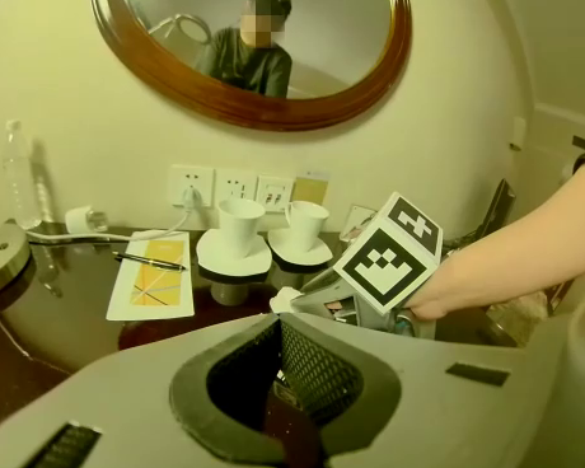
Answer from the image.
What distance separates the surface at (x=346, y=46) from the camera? roughly 32.4 centimeters
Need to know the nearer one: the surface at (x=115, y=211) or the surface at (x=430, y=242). the surface at (x=430, y=242)
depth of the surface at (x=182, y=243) roughly 34.4 centimeters
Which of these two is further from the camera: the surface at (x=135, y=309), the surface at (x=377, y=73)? the surface at (x=377, y=73)
